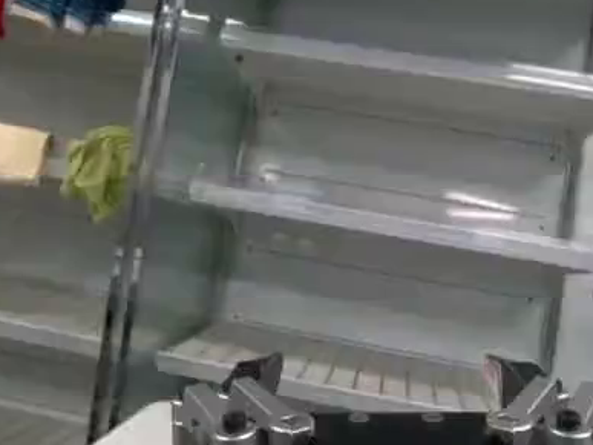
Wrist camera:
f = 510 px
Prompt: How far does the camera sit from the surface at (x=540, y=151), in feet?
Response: Roughly 4.4 feet.

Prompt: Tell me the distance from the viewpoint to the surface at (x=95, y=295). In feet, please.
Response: The camera is 4.9 feet from the surface at (x=95, y=295).

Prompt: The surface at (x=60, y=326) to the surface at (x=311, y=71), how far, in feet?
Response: Close to 2.7 feet.

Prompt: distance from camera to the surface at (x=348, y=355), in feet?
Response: I'd say 4.2 feet.

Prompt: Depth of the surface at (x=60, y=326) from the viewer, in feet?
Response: That's 3.9 feet.

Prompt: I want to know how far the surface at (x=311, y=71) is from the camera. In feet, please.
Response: About 4.0 feet from the camera.

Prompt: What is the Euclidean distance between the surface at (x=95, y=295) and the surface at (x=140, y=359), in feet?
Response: It comes to 1.7 feet.

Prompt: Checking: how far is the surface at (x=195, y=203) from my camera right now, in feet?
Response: Somewhere near 4.0 feet.

